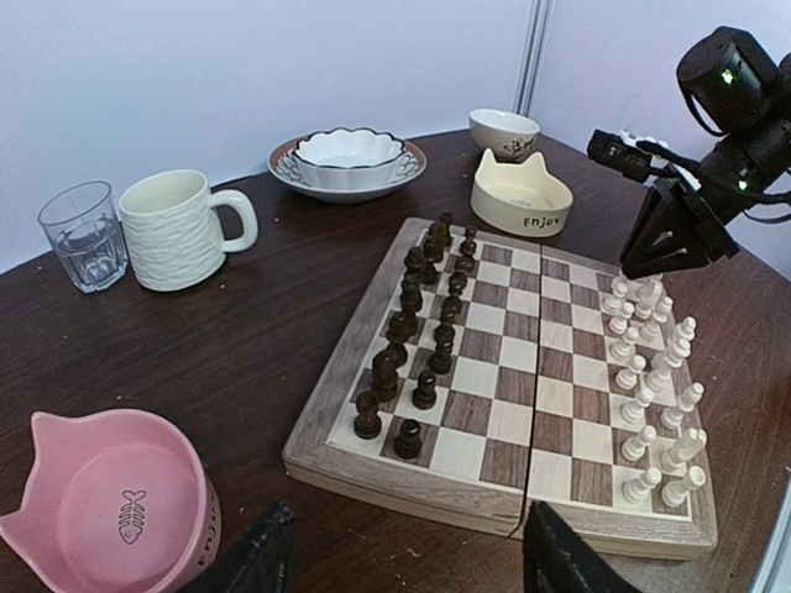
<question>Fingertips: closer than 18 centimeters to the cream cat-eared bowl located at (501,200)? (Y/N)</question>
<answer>N.</answer>
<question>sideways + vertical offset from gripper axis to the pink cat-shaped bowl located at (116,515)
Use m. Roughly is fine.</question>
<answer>Left: 0.18 meters; down: 0.11 meters.</answer>
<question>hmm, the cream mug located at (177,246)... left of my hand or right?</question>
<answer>Left.</answer>
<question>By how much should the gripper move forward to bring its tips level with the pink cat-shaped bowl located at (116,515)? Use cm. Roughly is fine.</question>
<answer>6 centimeters.</answer>
